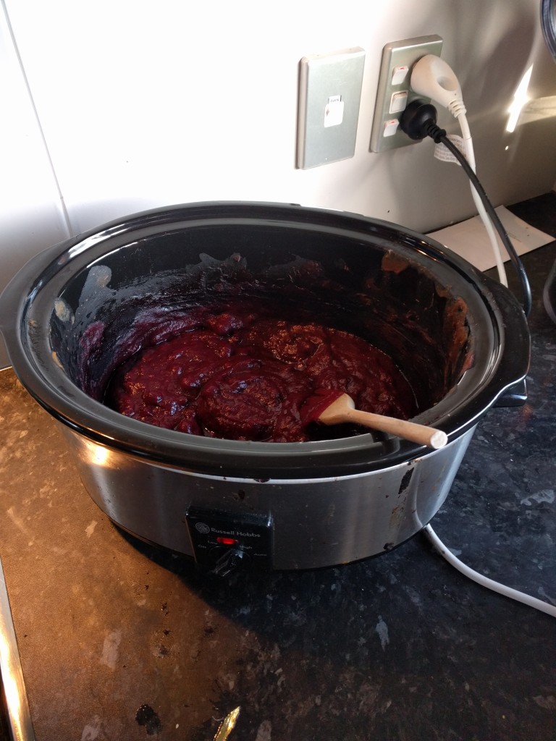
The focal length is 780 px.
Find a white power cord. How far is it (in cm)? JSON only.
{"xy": [453, 100], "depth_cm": 73.7}
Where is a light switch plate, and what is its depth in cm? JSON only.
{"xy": [329, 106], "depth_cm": 72.2}
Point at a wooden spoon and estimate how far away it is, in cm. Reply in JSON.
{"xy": [379, 423], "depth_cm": 49.4}
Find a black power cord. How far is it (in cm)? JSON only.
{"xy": [428, 126], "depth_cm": 76.7}
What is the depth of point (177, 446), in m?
0.482
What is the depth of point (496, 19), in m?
0.776
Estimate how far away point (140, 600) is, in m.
0.585
